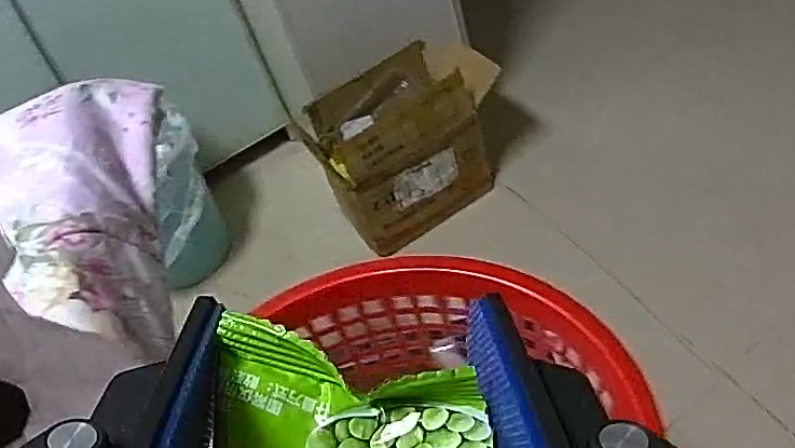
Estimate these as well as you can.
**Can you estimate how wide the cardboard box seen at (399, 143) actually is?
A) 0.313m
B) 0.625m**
A)

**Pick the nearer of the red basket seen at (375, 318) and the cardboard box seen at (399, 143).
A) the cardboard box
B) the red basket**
B)

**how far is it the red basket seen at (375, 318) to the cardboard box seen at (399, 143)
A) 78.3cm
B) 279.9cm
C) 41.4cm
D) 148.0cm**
A)

